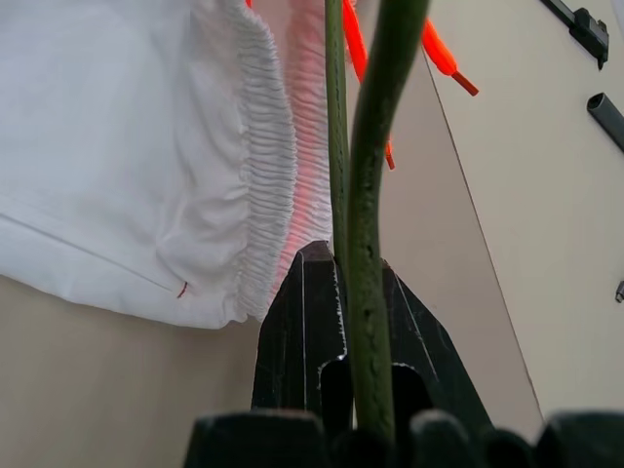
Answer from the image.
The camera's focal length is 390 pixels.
The surface at x=391, y=102 nearer to the lens than the surface at x=140, y=216?
[A] No
[B] Yes
B
hey which is further back, the surface at x=76, y=250 or the surface at x=400, y=64
[A] the surface at x=400, y=64
[B] the surface at x=76, y=250
B
what depth is the surface at x=123, y=178 at
[A] 7.6 cm
[B] 16.6 cm
[C] 3.5 cm
B
Distance of the surface at x=487, y=238 from the lens?
[A] 33.5 cm
[B] 50.6 cm
A
Checking: how far is the surface at x=140, y=216 from the surface at x=123, y=178?
1.9 cm
distance camera the surface at x=195, y=286
[A] 61.0 cm
[B] 38.9 cm
[C] 15.8 cm
[D] 24.8 cm
C
